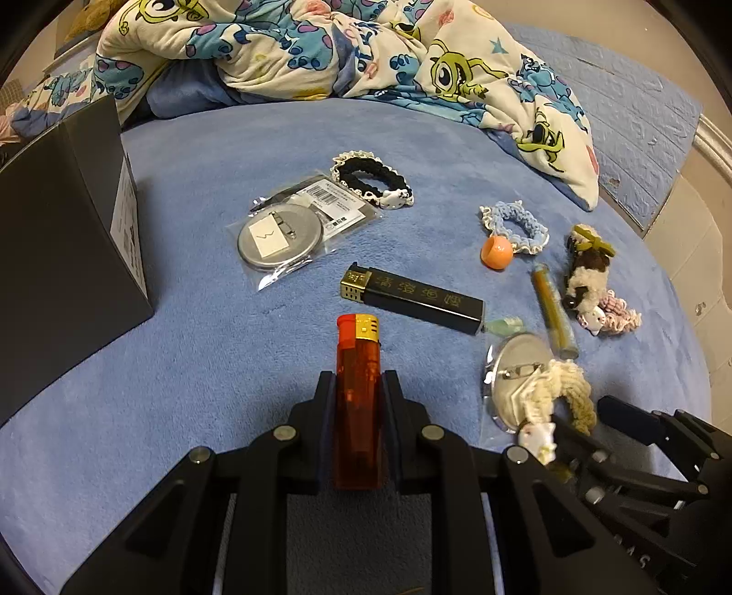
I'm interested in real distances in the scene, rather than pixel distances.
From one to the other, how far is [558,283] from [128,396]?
0.297 metres

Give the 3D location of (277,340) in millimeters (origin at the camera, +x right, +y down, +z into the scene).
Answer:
(-41, 17, 136)

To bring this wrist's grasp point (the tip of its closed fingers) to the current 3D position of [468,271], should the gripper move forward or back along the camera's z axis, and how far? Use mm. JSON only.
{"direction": "forward", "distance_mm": 48}

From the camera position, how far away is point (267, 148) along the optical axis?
276 millimetres

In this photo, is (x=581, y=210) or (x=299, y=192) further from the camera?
(x=581, y=210)

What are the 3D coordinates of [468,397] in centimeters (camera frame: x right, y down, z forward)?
(5.4, 4.4, 12.5)

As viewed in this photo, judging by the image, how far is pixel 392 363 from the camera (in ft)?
0.441

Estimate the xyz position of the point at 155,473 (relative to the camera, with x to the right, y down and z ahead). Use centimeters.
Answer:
(-9.3, 7.7, 8.6)

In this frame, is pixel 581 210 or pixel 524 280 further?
pixel 581 210

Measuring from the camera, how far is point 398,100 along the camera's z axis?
0.461m

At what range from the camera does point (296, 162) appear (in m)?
0.254

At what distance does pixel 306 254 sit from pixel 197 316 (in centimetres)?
7.3

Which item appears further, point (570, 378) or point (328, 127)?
point (328, 127)

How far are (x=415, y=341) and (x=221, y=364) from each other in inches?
3.89

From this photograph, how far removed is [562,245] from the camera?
215mm

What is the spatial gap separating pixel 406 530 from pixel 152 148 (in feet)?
1.751

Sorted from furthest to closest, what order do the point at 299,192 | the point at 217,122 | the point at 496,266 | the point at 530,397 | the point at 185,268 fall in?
the point at 217,122 > the point at 299,192 > the point at 496,266 > the point at 185,268 > the point at 530,397

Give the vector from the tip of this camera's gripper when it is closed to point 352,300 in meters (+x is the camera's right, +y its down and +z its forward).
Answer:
(-0.003, -0.038, 0.025)

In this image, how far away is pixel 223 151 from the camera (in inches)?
10.75

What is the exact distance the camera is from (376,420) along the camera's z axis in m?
0.107

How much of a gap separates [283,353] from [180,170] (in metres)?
0.265

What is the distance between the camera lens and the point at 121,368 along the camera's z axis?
0.369ft

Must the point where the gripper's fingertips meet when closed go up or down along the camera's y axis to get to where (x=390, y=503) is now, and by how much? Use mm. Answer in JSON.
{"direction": "down", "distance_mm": 46}

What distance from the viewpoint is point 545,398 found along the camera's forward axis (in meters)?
0.110

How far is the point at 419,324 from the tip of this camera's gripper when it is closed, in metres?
0.045

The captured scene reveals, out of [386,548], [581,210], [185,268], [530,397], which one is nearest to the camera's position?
[386,548]

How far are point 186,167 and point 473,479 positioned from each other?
1.169 feet
